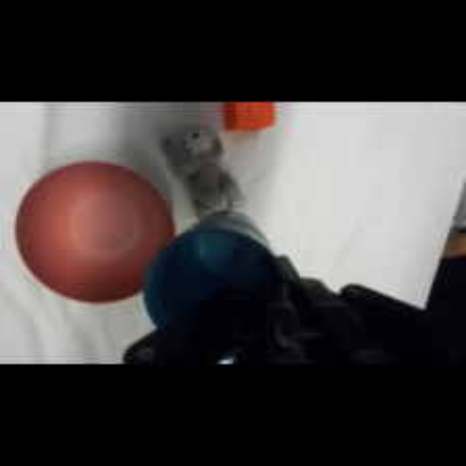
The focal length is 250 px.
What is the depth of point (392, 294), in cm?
56.6
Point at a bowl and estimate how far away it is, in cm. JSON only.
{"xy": [90, 231], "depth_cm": 34.9}
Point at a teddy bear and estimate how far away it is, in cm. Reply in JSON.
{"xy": [192, 157], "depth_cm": 32.2}
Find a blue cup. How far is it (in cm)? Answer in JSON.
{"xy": [225, 250], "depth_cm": 20.0}
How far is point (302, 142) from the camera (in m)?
0.416
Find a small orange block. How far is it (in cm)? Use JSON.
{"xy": [238, 115], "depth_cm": 32.2}
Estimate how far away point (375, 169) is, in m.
0.473
